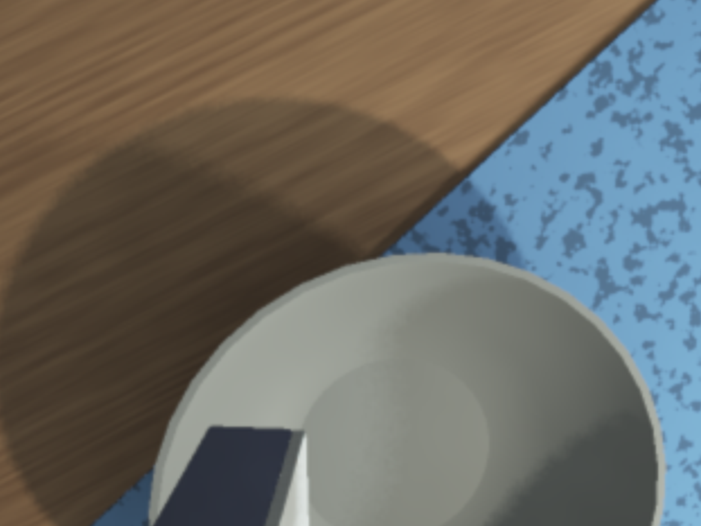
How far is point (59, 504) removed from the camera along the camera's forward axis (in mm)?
431

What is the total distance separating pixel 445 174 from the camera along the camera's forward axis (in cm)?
42.1

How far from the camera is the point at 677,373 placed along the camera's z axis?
17.78 inches

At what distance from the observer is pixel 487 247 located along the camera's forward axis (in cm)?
42.7

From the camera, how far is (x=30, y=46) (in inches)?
15.33

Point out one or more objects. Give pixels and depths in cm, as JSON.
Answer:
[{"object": "bowl", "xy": [442, 484], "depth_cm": 44.4}]

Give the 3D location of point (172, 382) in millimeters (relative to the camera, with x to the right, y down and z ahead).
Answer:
(-68, 46, 426)

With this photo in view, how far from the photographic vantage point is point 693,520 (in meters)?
0.47

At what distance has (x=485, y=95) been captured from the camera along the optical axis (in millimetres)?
415

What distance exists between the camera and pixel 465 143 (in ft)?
1.37
